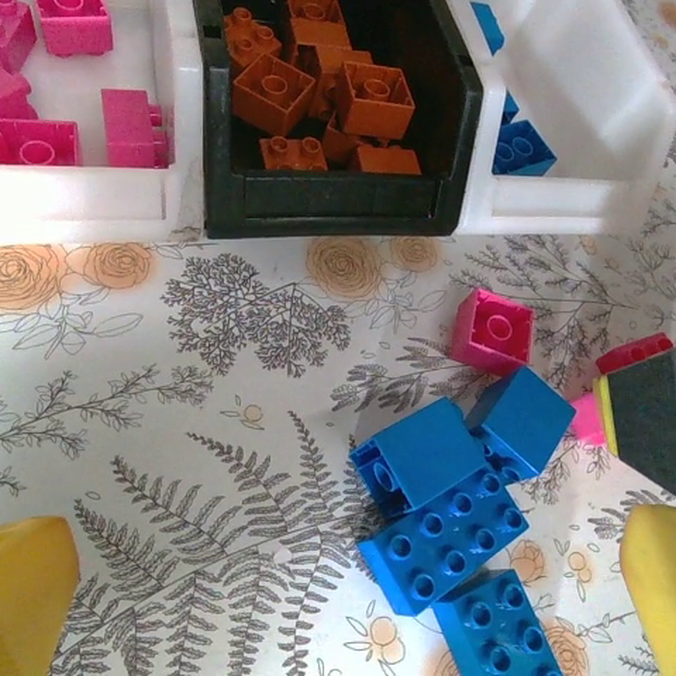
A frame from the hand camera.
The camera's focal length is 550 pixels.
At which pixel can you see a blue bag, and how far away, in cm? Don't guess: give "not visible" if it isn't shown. not visible
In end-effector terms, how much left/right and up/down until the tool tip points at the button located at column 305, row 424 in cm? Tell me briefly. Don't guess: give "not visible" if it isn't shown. not visible
